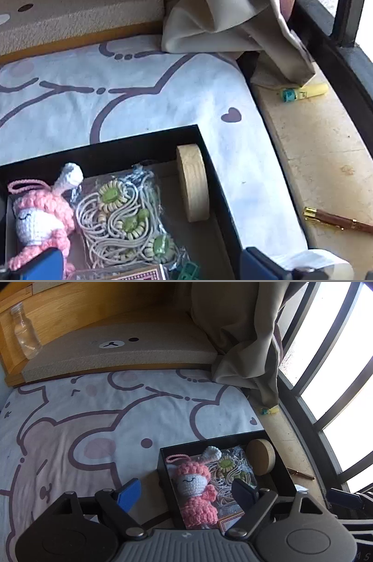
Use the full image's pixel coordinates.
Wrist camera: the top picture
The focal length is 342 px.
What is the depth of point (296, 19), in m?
0.440
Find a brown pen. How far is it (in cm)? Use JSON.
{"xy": [354, 224], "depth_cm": 33.5}
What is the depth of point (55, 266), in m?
0.121
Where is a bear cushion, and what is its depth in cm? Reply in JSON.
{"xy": [37, 17], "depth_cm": 46.4}
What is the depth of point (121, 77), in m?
0.449
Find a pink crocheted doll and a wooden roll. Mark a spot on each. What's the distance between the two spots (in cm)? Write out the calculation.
Pink crocheted doll: pixel (40, 224), depth ≈ 27.1 cm
Wooden roll: pixel (193, 187), depth ≈ 26.5 cm
Difference across the image ≈ 13.0 cm
Depth difference = 27.1 - 26.5 = 0.6 cm
Straight-line distance = √(difference across the image² + depth difference²) = √(13.0² + 0.6²) = 13.0 cm
